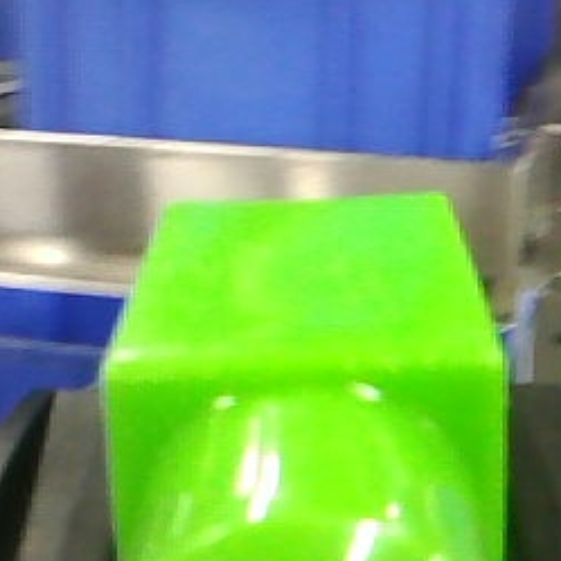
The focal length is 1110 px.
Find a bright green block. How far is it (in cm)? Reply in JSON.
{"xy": [309, 422], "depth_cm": 8.6}
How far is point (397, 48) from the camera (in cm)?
71.6
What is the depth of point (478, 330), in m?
0.092
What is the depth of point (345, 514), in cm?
8.0
